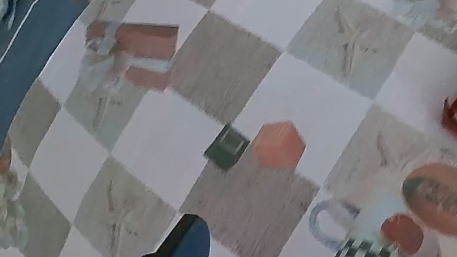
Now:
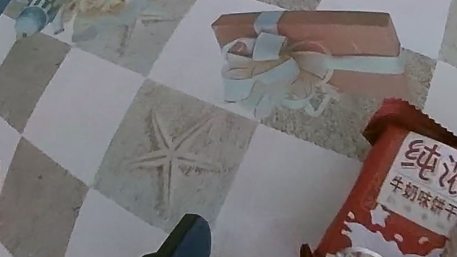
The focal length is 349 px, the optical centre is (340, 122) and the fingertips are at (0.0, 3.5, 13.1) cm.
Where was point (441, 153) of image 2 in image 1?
out of view
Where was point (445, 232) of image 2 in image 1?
out of view
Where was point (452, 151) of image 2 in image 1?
out of view
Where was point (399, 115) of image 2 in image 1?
out of view
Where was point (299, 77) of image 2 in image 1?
[441, 8]
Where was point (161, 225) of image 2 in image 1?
[343, 81]
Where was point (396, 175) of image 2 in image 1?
out of view
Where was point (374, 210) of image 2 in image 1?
out of view
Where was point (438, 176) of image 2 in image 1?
out of view
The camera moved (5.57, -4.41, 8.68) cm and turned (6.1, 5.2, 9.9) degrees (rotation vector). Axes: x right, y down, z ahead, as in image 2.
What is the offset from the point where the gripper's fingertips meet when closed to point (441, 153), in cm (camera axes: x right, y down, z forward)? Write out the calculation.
In image 1: out of view, so can't triangulate
Depth ≈ 12.3 cm
Right of the camera = (x - centre x) · depth / focal length = (441 - 340) · 12.3 / 349 = 3.6 cm
Down from the camera = (y - centre y) · depth / focal length = (153 - 122) · 12.3 / 349 = 1.1 cm
From the fingertips = (right, down, depth) - fingertips = (3.6, 1.1, 12.3) - (0.0, 3.5, 13.1) = (3.6, -2.4, -0.8) cm
Between the fingers? no
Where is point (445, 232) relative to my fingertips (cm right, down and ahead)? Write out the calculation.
In image 1: out of view, so can't triangulate
Depth ≈ 11.4 cm
Right of the camera ≈ 3.7 cm
Down from the camera ≈ 3.9 cm
From the fingertips = (right, down, depth) - fingertips = (3.7, 3.9, 11.4) - (0.0, 3.5, 13.1) = (3.7, 0.4, -1.7) cm
Between the fingers? maybe
